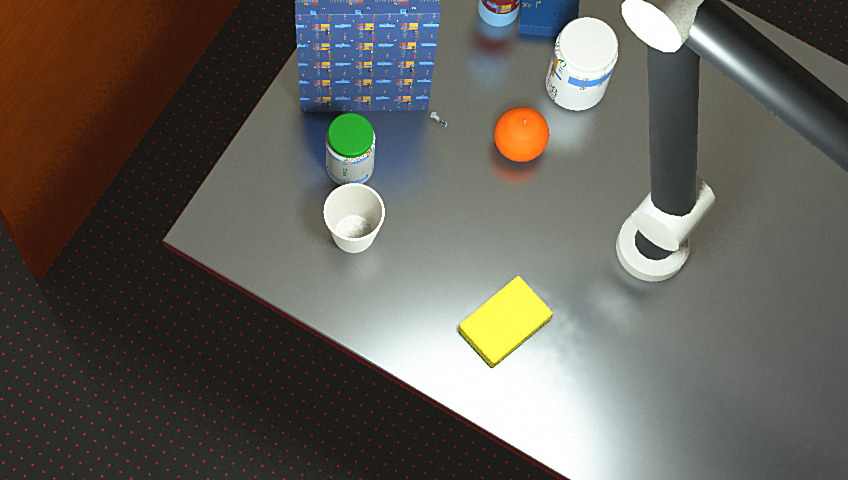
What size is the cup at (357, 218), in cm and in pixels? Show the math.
True size ≈ 9.1 cm
Edge pixels: (341, 186), (370, 244)
Size in pixels = √((370 - 341)² + (244 - 186)²) = 65 px
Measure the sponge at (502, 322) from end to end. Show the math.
True size ≈ 11.7 cm
Edge pixels: (473, 348), (536, 295)
Size in pixels = √((536 - 473)² + (348 - 295)²) = 82 px
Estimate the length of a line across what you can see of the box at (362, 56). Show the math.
True size ≈ 18.3 cm
Edge pixels: (298, 56), (434, 56)
Size in pixels = 434 - 298 = 136 px
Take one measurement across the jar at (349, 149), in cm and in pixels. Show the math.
True size ≈ 6.6 cm
Edge pixels: (326, 149), (374, 149)
Size in pixels = 374 - 326 = 48 px
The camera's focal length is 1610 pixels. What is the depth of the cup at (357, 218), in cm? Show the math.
Distance from the camera = focal length × true size / size in pixels = 1610 × 9.1 / 65 = 225.4 cm
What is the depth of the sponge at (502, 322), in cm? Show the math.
Distance from the camera = focal length × true size / size in pixels = 1610 × 11.7 / 82 = 229.7 cm
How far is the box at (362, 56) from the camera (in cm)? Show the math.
Distance from the camera = focal length × true size / size in pixels = 1610 × 18.3 / 136 = 216.6 cm
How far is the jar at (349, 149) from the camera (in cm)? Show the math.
Distance from the camera = focal length × true size / size in pixels = 1610 × 6.6 / 48 = 221.4 cm
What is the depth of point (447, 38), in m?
2.391
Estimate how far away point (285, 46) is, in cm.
318.4
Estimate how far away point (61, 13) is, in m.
2.458
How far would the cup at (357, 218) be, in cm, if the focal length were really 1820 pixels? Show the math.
Distance from the camera = focal length × true size / size in pixels = 1820 × 9.1 / 65 = 254.8 cm
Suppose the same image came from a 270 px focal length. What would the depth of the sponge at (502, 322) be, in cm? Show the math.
Distance from the camera = focal length × true size / size in pixels = 270 × 11.7 / 82 = 38.5 cm
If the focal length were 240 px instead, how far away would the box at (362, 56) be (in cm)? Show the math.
Distance from the camera = focal length × true size / size in pixels = 240 × 18.3 / 136 = 32.3 cm
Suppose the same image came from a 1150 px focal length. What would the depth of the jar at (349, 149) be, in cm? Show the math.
Distance from the camera = focal length × true size / size in pixels = 1150 × 6.6 / 48 = 158.1 cm
